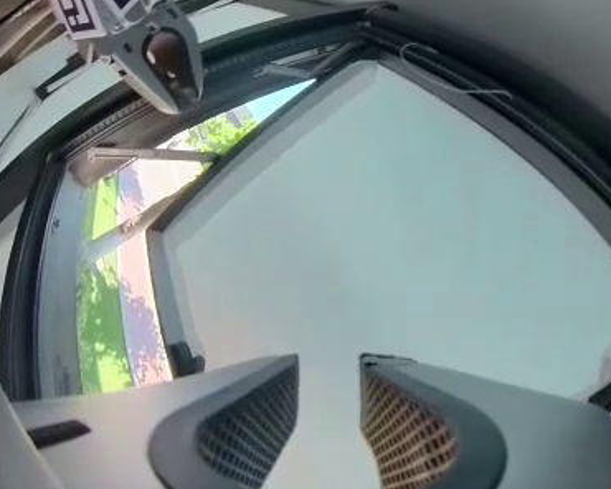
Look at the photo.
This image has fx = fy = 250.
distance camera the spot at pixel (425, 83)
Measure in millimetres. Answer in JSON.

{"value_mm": 427}

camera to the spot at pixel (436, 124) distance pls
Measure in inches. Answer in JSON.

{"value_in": 16.2}

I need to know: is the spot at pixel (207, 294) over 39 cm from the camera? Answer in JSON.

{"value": true}

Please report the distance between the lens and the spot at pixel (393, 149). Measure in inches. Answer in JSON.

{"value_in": 17.1}

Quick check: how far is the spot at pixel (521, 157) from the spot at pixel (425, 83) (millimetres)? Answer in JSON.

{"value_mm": 248}

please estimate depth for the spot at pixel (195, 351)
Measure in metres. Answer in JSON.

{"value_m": 0.486}

